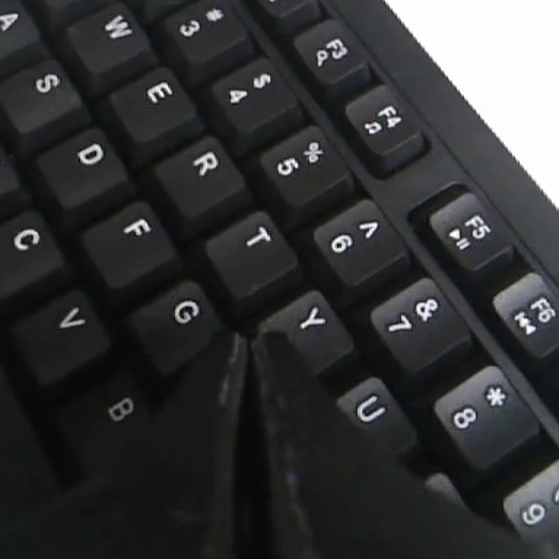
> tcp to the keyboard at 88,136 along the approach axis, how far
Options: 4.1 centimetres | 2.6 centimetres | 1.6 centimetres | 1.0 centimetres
4.1 centimetres
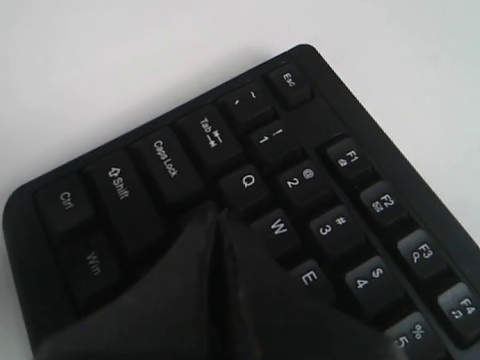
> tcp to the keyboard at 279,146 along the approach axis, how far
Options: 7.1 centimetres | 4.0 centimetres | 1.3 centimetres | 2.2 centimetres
4.0 centimetres
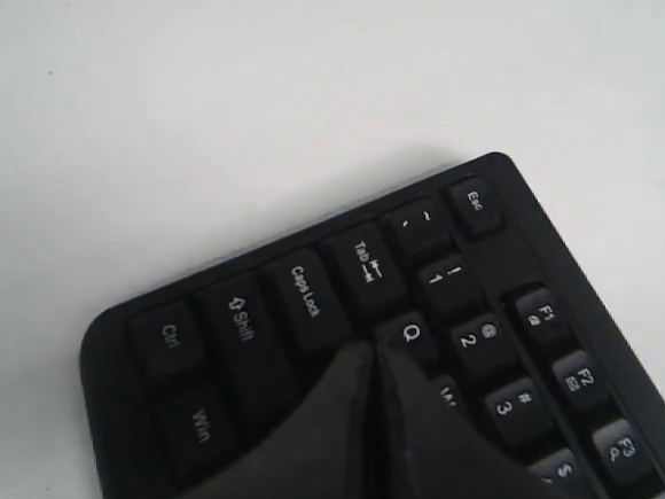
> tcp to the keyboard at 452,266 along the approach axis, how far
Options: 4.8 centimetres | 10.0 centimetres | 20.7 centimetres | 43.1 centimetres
4.8 centimetres
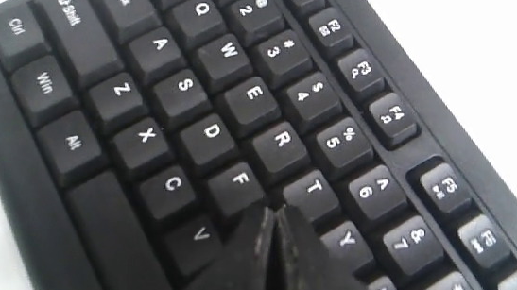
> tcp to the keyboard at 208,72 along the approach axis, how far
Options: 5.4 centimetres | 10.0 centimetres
5.4 centimetres
